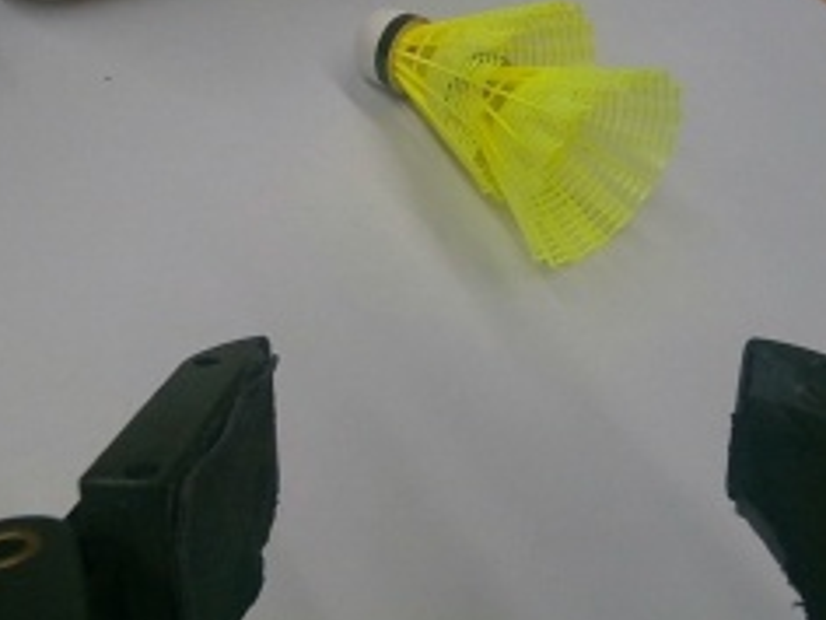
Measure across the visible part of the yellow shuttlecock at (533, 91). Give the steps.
Real span ≈ 8.4 cm
Opposite edges: (466, 18), (639, 206)
Span in pixels = √((639 - 466)² + (206 - 18)²) = 255 px
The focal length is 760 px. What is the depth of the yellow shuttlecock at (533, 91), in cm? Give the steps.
Distance = focal length · real span / span in pixels = 760 · 8.4 / 255 = 25.0 cm
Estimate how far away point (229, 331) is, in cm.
22.1
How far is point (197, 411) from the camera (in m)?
0.079
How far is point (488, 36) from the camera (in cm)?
24.3
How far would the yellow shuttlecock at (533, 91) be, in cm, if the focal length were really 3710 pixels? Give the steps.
Distance = focal length · real span / span in pixels = 3710 · 8.4 / 255 = 122.2 cm
